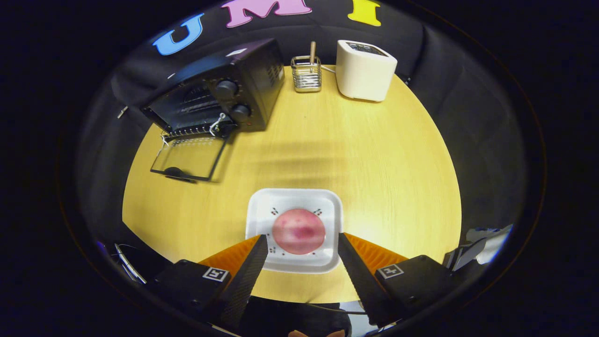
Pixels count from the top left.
Operator: i need the depth for point (280, 202)
In m, please.
Robot: Around 0.251m
Operator: Which one is more distant from the lens: point (178, 183) or point (232, 108)?
Robot: Point (178, 183)
Operator: How far is point (343, 108) from me, looking through this camera in m?
Robot: Around 0.325m
Operator: Please estimate how far point (217, 121) lies from point (343, 108). In m, please.
Robot: Around 0.281m
